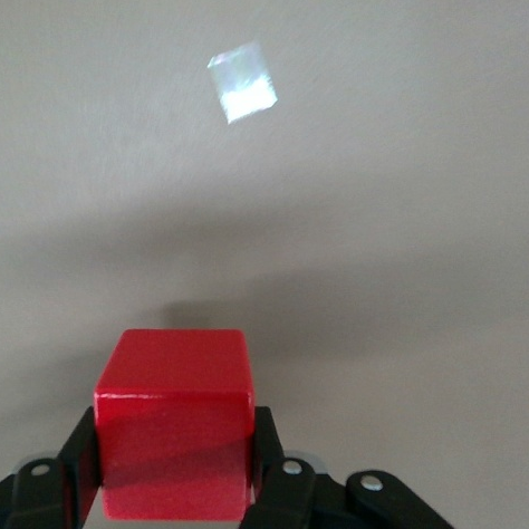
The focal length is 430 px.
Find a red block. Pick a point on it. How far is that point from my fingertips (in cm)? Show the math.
Where the fingertips would meet: at (177, 429), depth ≈ 16.4 cm
Red block: at (174, 401), depth ≈ 13.3 cm
Ahead = object depth - fingertip depth = 13.3 - 16.4 = -3.1 cm
Right of the fingertips ≈ 0.1 cm
Down from the fingertips ≈ -2.1 cm
Straight-line distance = √(ahead² + right² + down²) = √((-3.1)² + 0.1² + (-2.1)²) = 3.7 cm
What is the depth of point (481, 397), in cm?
24.3
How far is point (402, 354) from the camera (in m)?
0.24
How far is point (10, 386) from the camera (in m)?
0.23
